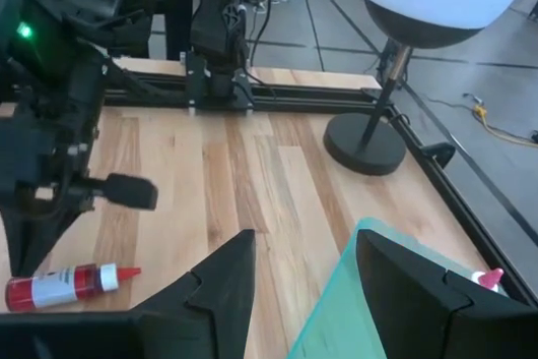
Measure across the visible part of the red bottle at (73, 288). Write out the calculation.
True size ≈ 3.3 cm
Edges: (69, 268), (76, 300)
Size in the image = √((76 - 69)² + (300 - 268)²) = 33 px
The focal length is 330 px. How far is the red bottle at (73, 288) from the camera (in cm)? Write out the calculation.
Depth = focal length × true size / size in the image = 330 × 3.3 / 33 = 33.0 cm
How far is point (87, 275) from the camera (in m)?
0.337
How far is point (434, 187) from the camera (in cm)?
58.5
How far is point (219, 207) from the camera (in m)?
0.470
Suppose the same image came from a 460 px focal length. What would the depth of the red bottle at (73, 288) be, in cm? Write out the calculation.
Depth = focal length × true size / size in the image = 460 × 3.3 / 33 = 46.0 cm
